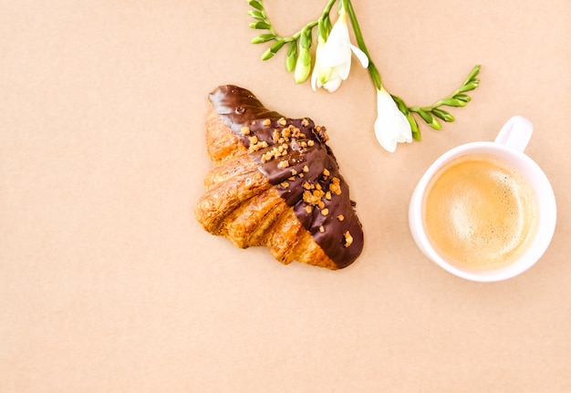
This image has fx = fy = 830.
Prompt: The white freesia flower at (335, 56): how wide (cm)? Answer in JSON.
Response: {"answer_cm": 3.2}

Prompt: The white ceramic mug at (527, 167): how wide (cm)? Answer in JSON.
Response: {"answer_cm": 8.0}

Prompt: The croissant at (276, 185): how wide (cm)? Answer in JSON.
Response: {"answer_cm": 8.4}

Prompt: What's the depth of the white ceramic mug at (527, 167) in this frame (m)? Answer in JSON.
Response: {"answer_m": 0.479}

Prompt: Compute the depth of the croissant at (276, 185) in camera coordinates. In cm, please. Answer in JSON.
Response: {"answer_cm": 47.4}

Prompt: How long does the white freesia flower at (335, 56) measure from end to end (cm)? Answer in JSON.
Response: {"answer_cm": 5.0}

